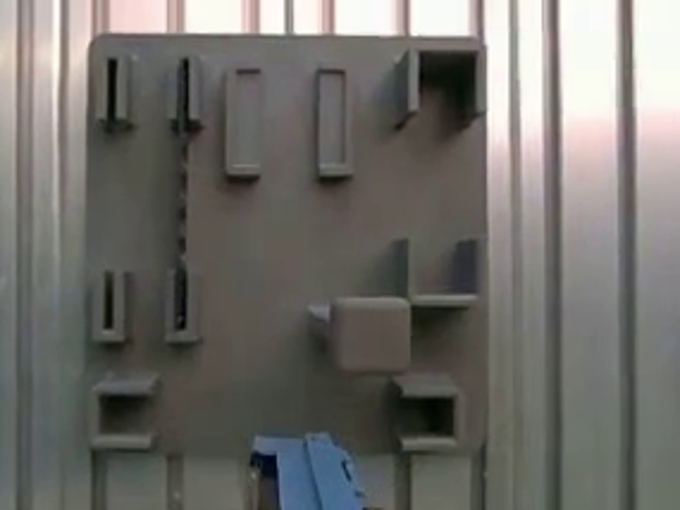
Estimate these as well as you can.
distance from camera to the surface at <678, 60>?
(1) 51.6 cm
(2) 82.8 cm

(1) 51.6 cm

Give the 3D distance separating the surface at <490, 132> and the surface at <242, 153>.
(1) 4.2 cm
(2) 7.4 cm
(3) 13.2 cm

(3) 13.2 cm

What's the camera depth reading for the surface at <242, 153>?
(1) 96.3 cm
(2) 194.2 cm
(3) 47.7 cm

(3) 47.7 cm

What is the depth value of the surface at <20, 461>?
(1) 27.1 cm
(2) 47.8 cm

(2) 47.8 cm

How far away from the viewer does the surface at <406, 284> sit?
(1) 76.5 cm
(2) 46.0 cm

(2) 46.0 cm

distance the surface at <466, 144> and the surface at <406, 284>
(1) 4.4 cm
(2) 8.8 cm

(2) 8.8 cm

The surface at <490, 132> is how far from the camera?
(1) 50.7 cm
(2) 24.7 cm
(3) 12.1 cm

(1) 50.7 cm

